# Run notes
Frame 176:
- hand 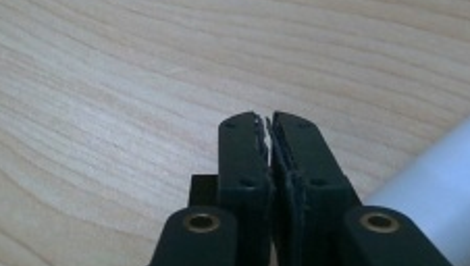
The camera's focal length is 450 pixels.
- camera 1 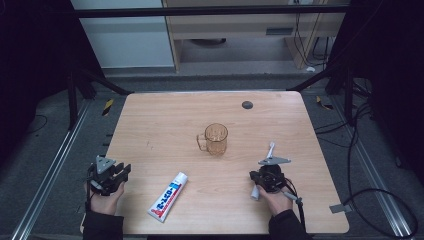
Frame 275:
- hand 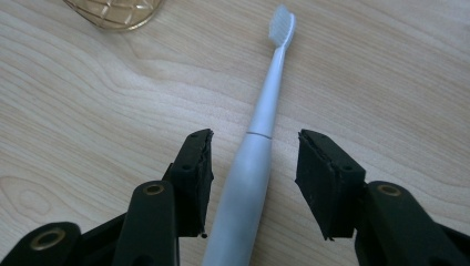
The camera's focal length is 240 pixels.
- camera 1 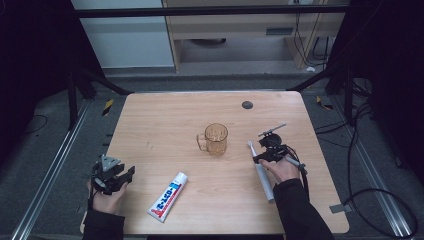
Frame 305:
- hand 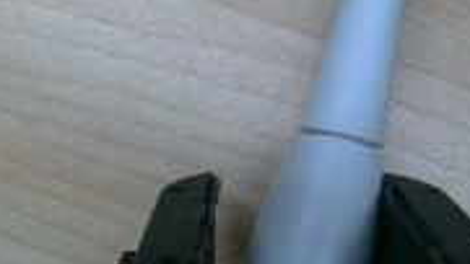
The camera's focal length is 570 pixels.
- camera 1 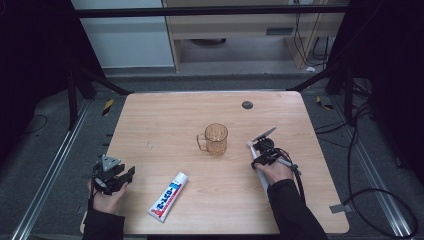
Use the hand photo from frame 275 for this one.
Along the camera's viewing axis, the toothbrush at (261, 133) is one hundred thirty-six millimetres out.
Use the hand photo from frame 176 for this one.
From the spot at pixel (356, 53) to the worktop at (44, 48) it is one hundred four millimetres.
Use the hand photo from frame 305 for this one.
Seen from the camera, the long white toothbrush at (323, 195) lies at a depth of eighty-five millimetres.
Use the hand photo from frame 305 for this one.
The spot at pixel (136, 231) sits one hundred seventeen millimetres from the camera.
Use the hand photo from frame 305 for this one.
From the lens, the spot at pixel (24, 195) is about one hundred twenty millimetres away.
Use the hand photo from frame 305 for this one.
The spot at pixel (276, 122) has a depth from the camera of one hundred sixteen millimetres.
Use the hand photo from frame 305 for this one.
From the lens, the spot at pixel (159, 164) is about one hundred eighteen millimetres away.
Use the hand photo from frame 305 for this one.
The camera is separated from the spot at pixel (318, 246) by eighty-four millimetres.
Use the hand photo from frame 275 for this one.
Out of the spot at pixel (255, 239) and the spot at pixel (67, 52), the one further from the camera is the spot at pixel (67, 52).
